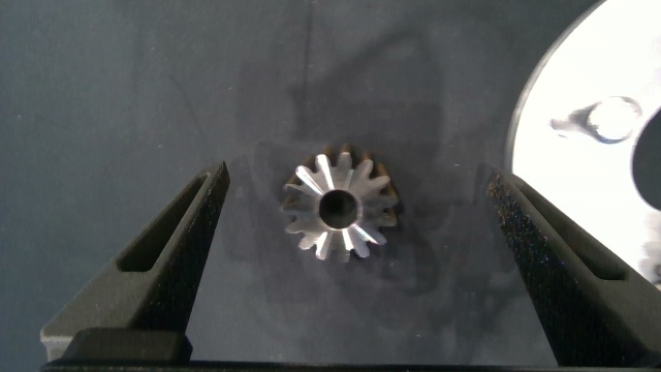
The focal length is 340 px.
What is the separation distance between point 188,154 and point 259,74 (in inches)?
1.79

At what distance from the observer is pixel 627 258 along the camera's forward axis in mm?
136

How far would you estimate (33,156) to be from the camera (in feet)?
0.479

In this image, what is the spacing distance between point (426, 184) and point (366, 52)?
0.190 ft

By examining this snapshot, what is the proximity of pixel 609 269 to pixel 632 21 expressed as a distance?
0.299ft

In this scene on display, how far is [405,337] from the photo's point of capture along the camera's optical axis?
0.159 metres

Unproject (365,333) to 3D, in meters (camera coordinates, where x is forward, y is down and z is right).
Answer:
(0.160, 0.071, 0.017)

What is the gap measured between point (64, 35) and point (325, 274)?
14.6 centimetres

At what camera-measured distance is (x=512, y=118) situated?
0.427 ft

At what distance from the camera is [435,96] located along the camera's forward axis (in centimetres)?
13.0

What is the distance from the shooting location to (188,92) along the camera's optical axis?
0.135 m

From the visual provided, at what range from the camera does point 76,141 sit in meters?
0.143

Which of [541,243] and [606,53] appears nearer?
[541,243]

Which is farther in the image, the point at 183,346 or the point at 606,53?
the point at 606,53

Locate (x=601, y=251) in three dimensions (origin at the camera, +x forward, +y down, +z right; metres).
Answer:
(0.082, 0.016, 0.067)

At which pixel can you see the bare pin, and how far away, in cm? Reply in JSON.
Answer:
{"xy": [609, 117], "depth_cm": 9.9}

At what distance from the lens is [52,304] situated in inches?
6.54

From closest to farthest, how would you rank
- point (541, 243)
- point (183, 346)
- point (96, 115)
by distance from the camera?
point (183, 346)
point (541, 243)
point (96, 115)
